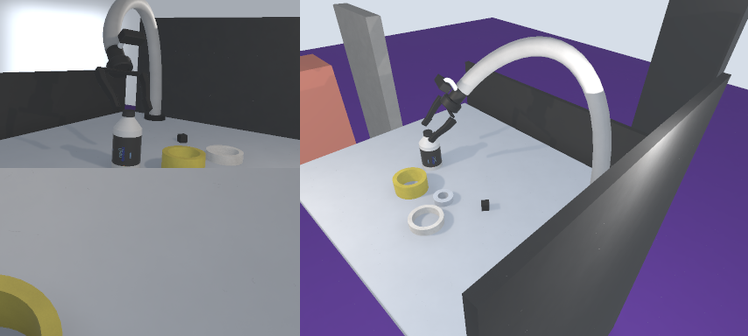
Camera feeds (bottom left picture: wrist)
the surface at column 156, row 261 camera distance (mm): 391
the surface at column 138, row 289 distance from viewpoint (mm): 369
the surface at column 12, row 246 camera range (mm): 380
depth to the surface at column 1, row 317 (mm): 319
